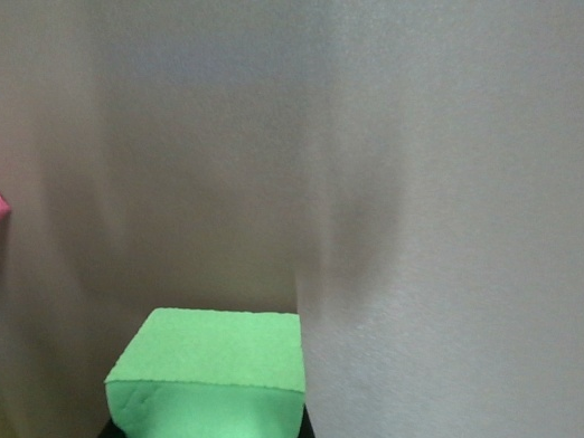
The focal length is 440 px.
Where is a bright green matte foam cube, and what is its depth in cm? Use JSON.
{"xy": [206, 386], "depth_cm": 12.7}
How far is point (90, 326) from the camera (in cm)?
20.4
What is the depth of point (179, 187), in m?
0.178
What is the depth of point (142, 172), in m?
0.178
